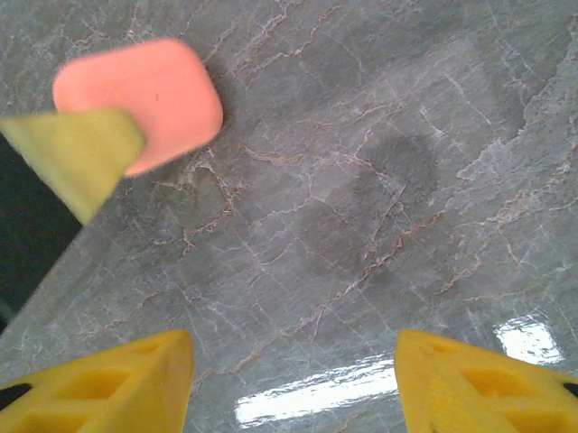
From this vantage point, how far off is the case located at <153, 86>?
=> 13.2 centimetres
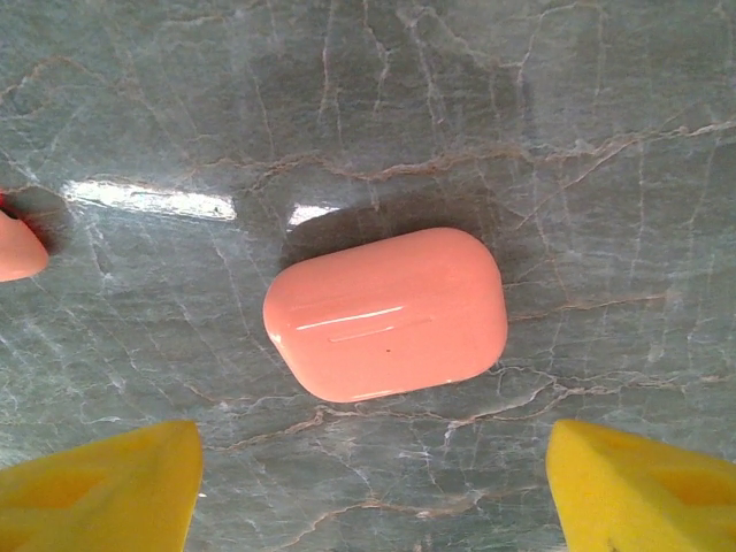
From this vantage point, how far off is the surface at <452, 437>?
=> 16.5 centimetres
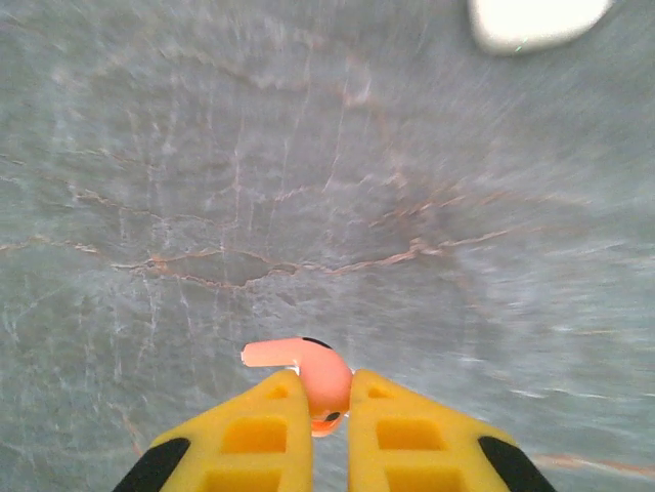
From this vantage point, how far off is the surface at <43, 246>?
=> 21.0 centimetres
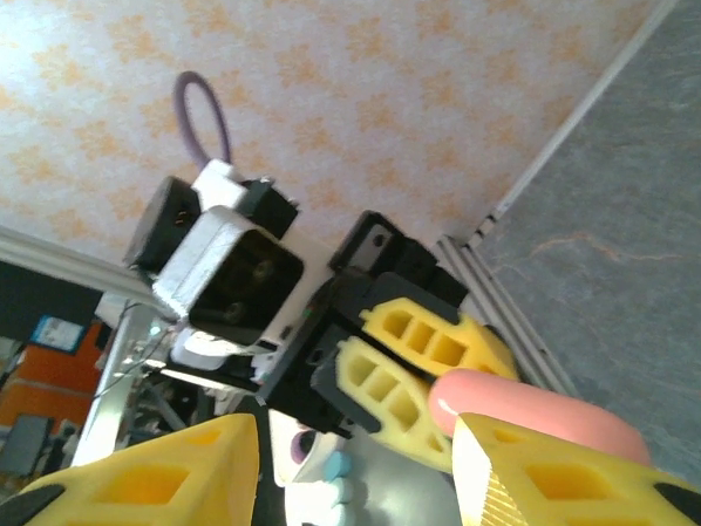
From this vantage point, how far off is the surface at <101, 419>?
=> 86.2 centimetres
